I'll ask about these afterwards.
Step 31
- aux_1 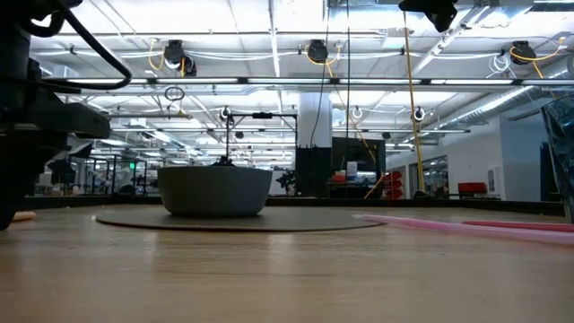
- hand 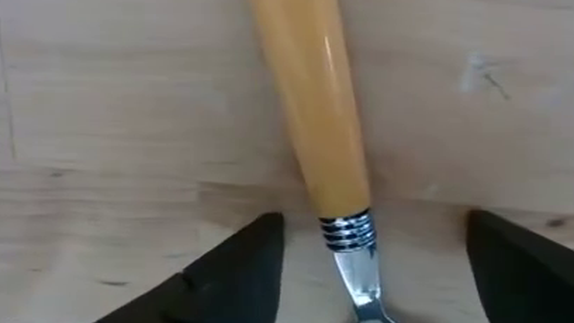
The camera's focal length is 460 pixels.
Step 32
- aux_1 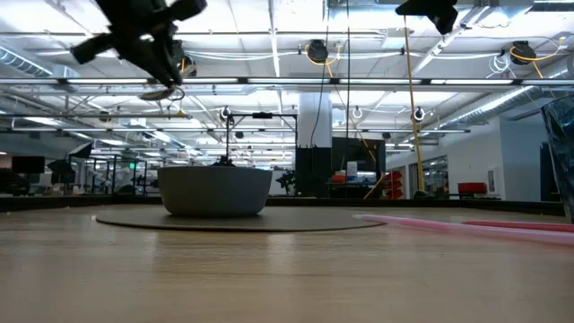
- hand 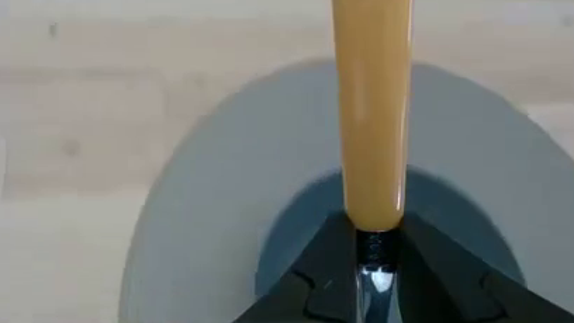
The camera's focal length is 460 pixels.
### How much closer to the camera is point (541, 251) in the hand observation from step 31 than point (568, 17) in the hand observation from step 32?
39.2 centimetres

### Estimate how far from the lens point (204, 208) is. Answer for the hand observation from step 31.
11.4 centimetres

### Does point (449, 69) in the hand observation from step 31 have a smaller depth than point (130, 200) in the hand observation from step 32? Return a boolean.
true

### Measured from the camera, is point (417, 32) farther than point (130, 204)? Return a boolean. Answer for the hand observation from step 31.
false

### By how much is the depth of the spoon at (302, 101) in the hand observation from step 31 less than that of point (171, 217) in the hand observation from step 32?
21.4 centimetres

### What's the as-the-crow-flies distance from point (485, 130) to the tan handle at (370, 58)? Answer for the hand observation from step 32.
32.7 centimetres

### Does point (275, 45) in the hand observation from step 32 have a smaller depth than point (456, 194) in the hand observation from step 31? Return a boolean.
false

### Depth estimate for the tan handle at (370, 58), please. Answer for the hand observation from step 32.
9.2 centimetres

